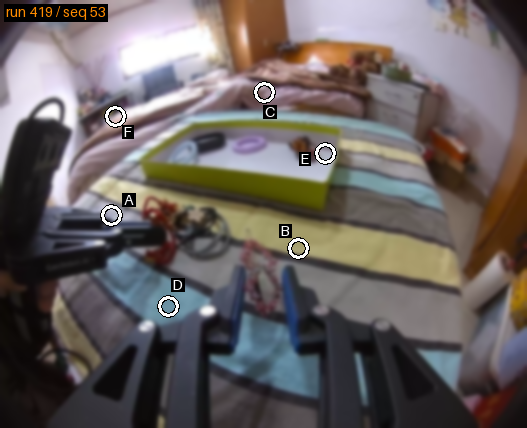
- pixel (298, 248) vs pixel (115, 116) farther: pixel (115, 116)
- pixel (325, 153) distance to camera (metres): 0.271
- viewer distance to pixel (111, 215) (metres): 0.232
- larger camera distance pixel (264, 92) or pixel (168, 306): pixel (264, 92)
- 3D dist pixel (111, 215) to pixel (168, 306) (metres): 0.185
